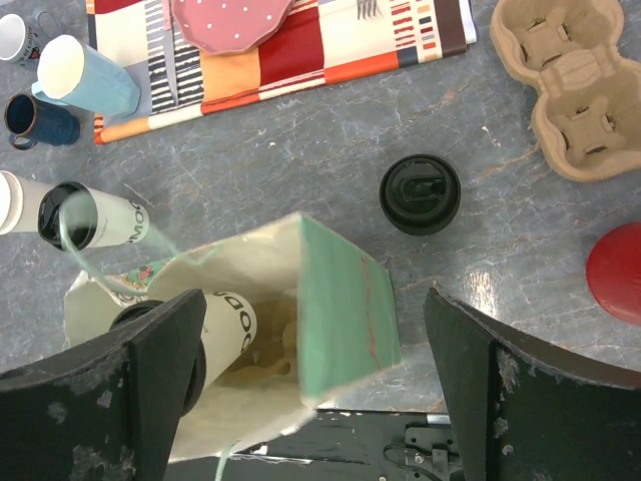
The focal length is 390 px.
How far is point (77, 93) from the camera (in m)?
0.504
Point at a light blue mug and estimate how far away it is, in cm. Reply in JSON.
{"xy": [85, 80], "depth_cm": 50.0}
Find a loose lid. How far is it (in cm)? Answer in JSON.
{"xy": [420, 193], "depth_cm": 42.7}
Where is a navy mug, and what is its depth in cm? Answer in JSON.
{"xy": [35, 118], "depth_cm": 56.5}
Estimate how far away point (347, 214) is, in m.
0.497
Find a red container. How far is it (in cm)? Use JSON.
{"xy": [616, 271], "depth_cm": 34.9}
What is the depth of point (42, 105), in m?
0.575
